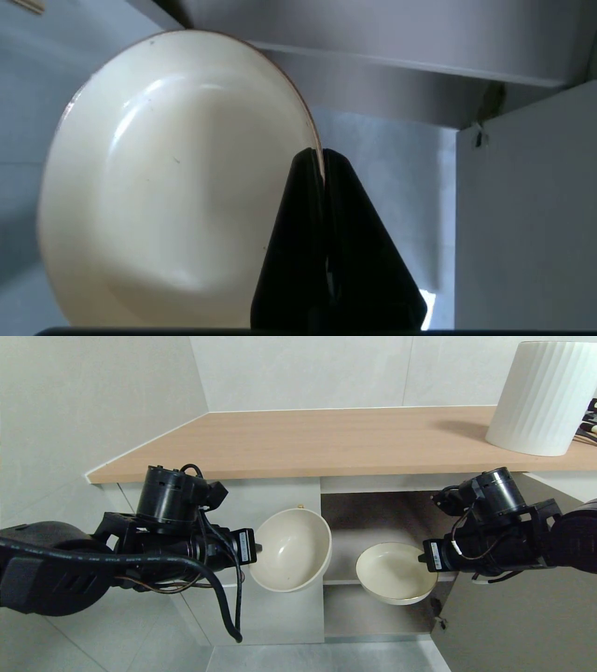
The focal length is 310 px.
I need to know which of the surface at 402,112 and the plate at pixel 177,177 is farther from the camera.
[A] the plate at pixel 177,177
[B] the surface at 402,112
[B] the surface at 402,112
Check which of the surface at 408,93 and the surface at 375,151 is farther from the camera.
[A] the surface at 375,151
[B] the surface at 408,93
[A] the surface at 375,151
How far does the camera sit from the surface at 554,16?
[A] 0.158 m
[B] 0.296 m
[B] 0.296 m
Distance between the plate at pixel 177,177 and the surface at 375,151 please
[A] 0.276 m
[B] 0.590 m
[B] 0.590 m
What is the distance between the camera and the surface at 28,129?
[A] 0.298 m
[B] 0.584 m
[B] 0.584 m
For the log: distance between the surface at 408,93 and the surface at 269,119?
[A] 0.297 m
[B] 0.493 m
[B] 0.493 m
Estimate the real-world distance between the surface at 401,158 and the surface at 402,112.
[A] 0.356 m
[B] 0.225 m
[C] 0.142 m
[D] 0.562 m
[C] 0.142 m
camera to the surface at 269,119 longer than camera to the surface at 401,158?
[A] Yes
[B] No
[B] No
